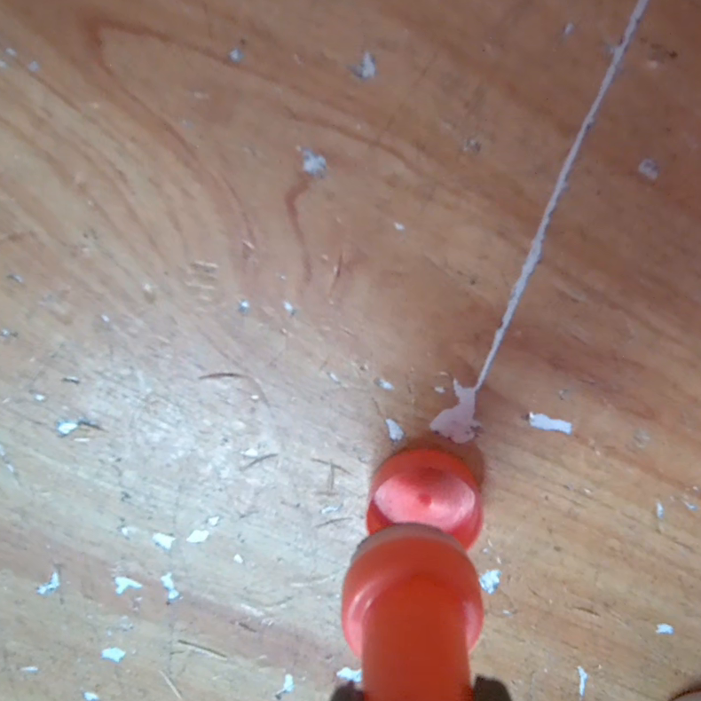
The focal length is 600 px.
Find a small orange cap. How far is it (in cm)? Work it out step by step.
Position in the image: (423, 493)
Opposite edges: (371, 483), (483, 500)
Apparent span = √((483 - 371)² + (500 - 483)²) = 113 px
Actual span ≈ 2.4 cm
Distance = focal length × actual span / apparent span = 600 × 2.4 / 113 = 12.7 cm
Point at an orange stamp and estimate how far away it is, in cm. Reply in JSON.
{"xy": [410, 622], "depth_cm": 9.5}
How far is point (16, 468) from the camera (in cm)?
13.4
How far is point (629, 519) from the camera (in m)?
0.144
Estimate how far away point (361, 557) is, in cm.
10.5
